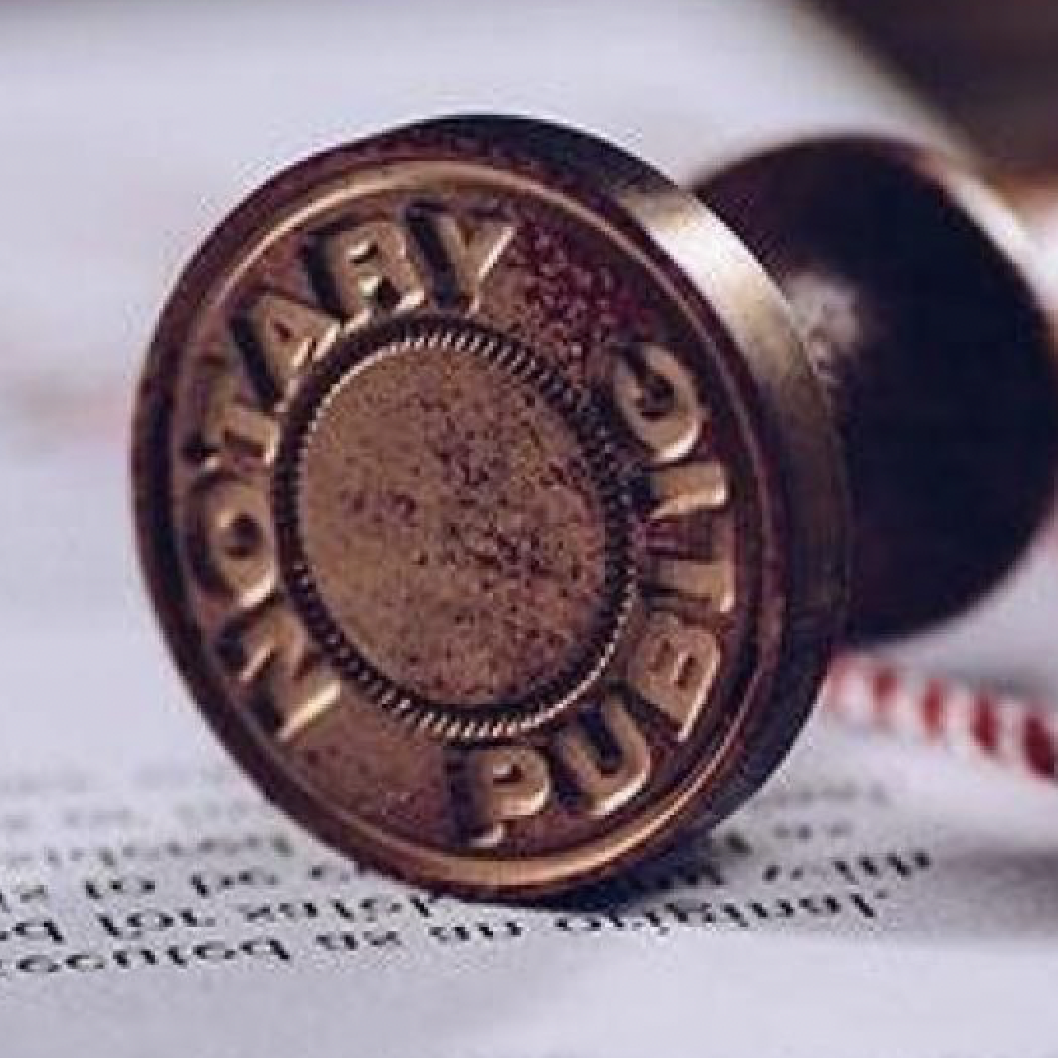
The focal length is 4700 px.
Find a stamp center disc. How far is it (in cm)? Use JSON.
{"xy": [454, 529], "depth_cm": 15.2}
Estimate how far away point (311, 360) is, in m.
0.15
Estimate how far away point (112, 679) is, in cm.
18.2
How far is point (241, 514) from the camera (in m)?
0.16
